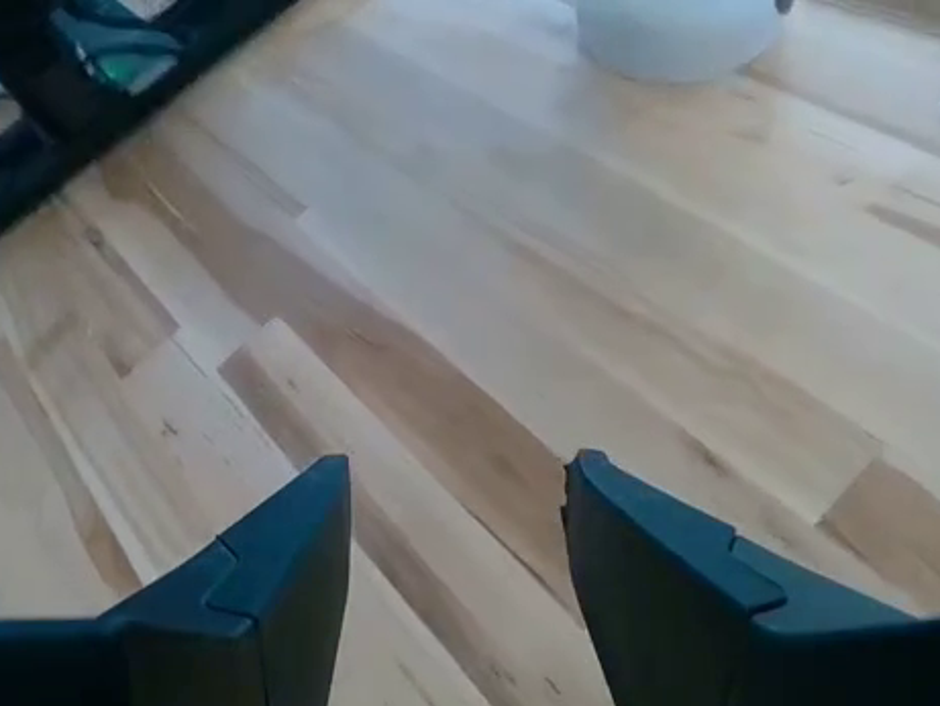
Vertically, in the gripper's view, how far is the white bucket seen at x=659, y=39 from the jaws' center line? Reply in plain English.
Shift 95 mm up to line up.
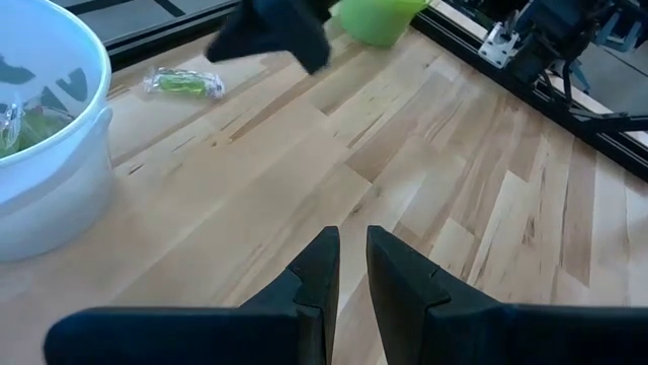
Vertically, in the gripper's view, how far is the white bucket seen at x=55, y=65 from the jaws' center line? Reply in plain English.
Shift 57 mm up to line up.
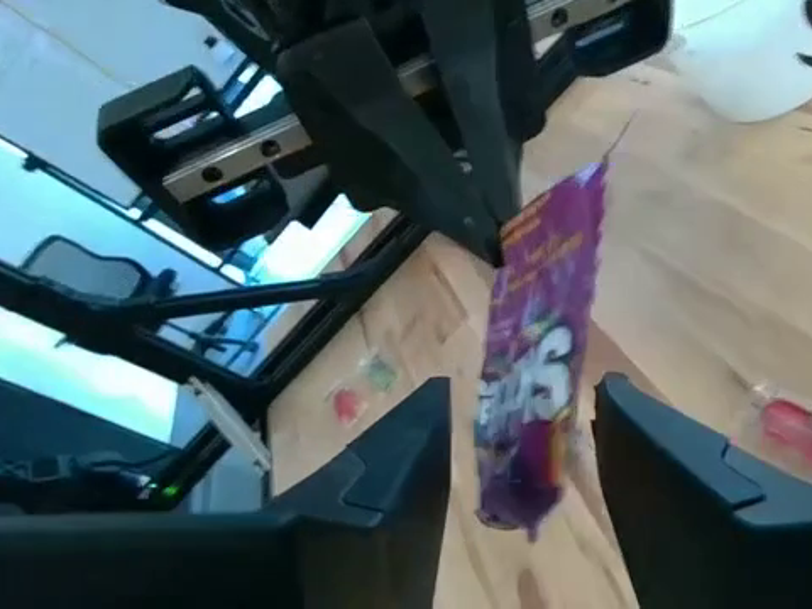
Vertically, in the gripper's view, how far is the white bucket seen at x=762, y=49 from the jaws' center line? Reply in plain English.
Shift 88 mm up to line up.
